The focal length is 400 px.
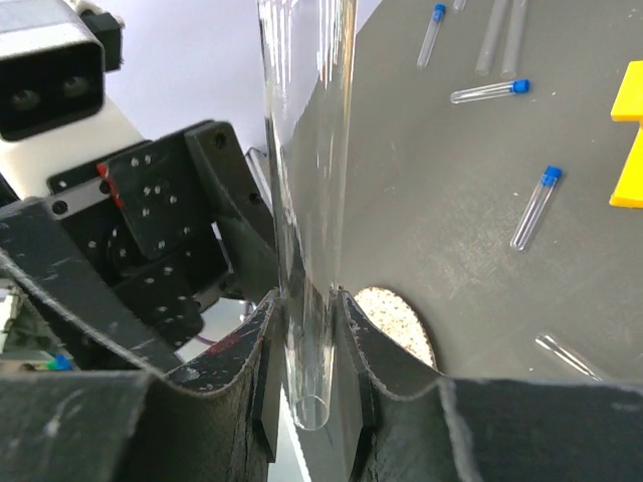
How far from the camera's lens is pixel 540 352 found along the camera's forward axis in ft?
1.144

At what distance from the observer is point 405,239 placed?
48.1 cm

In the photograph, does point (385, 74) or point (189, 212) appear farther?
point (385, 74)

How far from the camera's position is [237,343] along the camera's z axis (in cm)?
9.2

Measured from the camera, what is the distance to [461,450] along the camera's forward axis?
0.030 meters

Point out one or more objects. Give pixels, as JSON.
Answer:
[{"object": "thin clear glass tube", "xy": [309, 201]}]

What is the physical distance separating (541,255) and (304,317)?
322 millimetres

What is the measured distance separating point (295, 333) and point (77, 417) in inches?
3.86

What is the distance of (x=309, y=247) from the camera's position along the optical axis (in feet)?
0.351

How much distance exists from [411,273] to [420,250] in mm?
29

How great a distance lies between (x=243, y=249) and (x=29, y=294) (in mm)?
91

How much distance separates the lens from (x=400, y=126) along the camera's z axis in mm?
526

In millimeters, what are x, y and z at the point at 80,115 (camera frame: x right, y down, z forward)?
(-104, -55, 168)

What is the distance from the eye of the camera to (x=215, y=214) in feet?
0.667

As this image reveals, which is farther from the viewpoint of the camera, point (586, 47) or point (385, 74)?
point (385, 74)

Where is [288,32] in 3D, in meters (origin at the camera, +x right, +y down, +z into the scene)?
(-0.007, -0.044, 0.082)

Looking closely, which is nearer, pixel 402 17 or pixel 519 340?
pixel 519 340

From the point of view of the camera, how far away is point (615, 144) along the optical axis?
1.123ft
